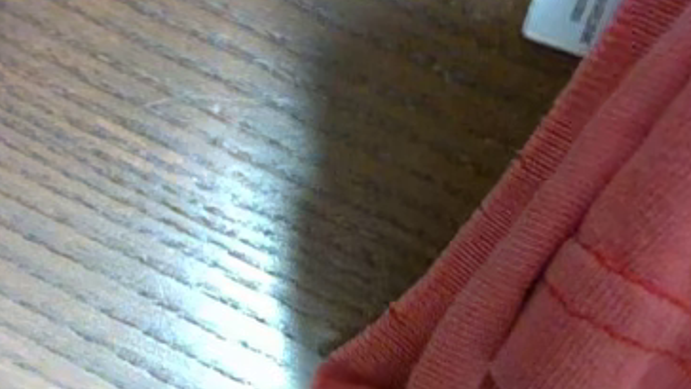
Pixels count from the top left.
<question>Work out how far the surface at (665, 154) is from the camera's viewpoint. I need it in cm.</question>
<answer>7.5cm</answer>
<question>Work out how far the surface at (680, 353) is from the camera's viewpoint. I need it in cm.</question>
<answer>8.2cm</answer>
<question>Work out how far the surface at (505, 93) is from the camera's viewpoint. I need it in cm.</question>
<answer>8.2cm</answer>
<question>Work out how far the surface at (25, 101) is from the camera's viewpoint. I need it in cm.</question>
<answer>9.5cm</answer>
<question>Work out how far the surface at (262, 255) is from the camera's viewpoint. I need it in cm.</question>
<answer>9.5cm</answer>
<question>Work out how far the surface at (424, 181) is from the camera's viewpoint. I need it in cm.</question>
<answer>8.7cm</answer>
